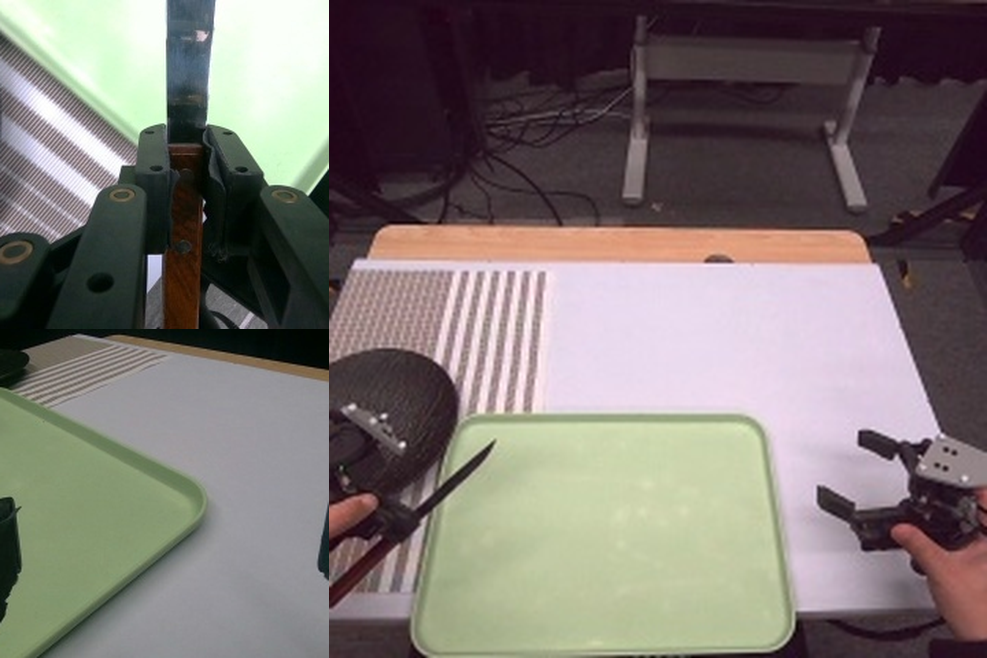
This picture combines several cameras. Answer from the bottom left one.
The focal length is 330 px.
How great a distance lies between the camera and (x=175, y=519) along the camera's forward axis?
0.227 meters

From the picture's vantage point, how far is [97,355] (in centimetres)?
56.1

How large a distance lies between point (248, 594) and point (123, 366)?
0.423 metres

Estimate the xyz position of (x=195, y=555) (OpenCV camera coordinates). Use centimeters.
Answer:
(1.9, 3.9, 21.0)

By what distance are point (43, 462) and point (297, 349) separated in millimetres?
1200

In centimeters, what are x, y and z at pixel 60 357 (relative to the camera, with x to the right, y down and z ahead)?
(-18.3, -24.0, 56.8)

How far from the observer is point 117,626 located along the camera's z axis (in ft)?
0.566

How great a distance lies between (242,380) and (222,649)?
360 mm

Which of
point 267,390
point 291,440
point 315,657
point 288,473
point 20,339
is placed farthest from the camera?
point 20,339

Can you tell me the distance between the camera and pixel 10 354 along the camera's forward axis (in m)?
0.530

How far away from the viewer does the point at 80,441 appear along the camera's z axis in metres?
0.315

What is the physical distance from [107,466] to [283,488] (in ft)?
0.464

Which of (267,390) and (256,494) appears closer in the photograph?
(256,494)

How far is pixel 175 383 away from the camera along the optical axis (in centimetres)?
44.0

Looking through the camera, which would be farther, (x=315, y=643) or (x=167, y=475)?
(x=167, y=475)

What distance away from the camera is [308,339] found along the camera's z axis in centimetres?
120.9

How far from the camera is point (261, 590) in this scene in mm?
189

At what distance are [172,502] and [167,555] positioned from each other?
46 millimetres

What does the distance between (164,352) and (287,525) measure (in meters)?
0.423

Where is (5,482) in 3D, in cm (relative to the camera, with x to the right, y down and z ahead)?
(-13.3, -0.9, 26.9)

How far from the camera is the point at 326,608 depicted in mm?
180

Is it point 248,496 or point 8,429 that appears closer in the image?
point 248,496

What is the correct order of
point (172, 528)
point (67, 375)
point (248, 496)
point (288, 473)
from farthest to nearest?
point (67, 375), point (288, 473), point (248, 496), point (172, 528)
